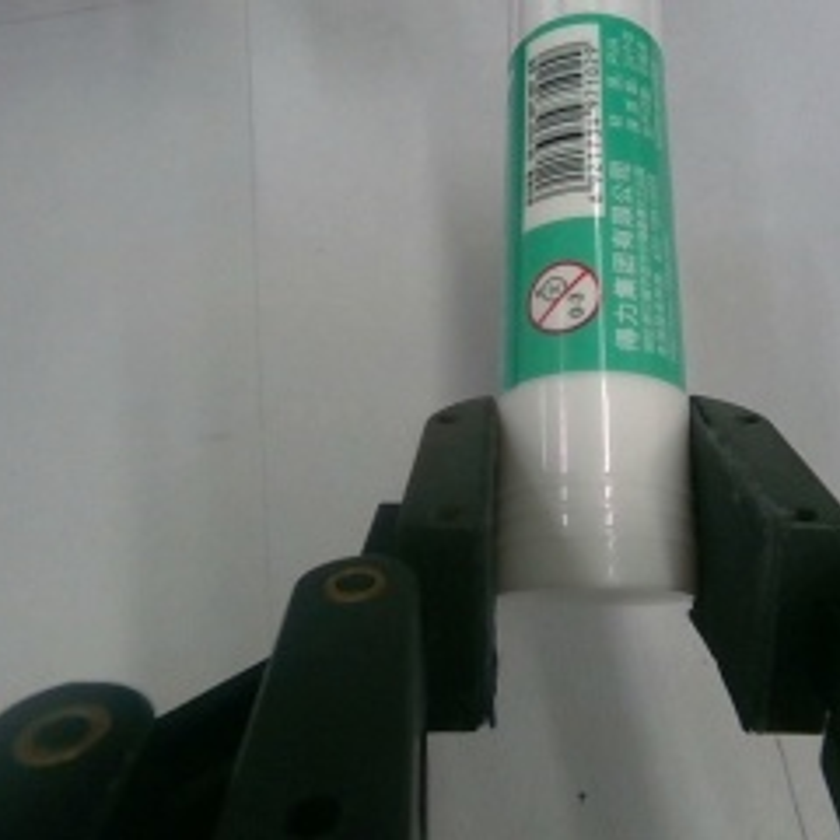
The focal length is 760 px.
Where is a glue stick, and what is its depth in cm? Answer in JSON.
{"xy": [593, 407], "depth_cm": 7.9}
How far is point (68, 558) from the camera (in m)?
0.16
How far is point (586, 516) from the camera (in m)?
0.08
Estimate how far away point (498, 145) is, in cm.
19.5
